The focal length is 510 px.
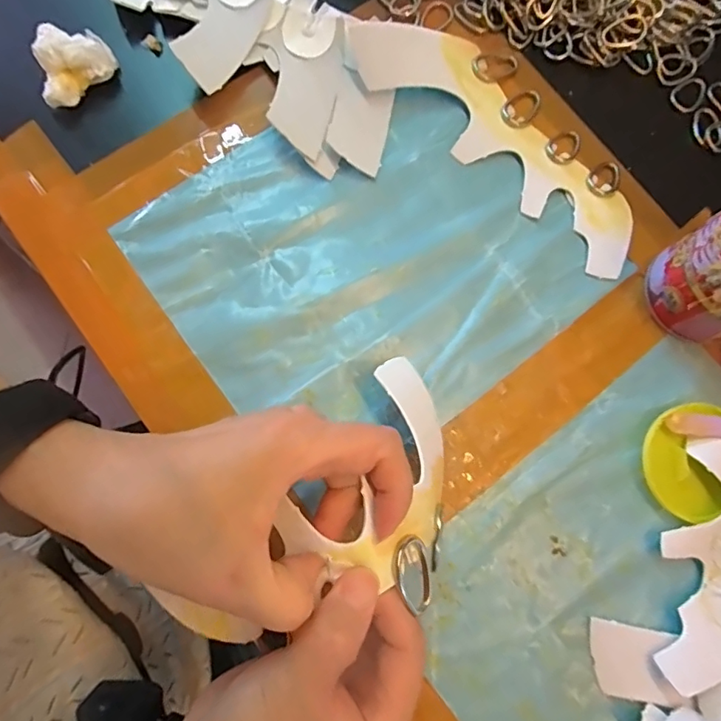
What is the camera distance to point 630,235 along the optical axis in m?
0.314

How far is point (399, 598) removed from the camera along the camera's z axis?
0.678 ft

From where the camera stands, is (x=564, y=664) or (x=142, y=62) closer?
(x=564, y=664)

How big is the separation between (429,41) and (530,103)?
0.251ft

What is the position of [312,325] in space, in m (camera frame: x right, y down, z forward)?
(-0.028, -0.021, 0.296)

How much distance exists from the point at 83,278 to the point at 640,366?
33.3 centimetres

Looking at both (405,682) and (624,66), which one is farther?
(624,66)

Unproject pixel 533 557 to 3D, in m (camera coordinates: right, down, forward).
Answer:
(0.095, 0.107, 0.276)

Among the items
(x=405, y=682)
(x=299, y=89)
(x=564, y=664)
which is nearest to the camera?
(x=405, y=682)

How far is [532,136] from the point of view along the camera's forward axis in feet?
1.072

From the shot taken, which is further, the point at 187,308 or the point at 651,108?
the point at 651,108

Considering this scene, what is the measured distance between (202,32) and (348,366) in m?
0.232

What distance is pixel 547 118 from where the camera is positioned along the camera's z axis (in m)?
0.330

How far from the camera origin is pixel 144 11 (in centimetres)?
32.5

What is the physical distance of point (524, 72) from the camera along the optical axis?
33.9cm

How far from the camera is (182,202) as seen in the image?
0.309m

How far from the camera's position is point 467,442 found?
0.943ft

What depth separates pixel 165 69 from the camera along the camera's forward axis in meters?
0.330

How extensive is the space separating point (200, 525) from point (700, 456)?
0.265 meters

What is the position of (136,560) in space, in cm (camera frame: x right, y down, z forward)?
(-7.5, 6.7, 16.9)

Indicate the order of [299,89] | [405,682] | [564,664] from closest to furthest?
[405,682]
[564,664]
[299,89]

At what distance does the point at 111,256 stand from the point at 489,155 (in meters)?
0.242

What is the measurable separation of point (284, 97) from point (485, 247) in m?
0.155
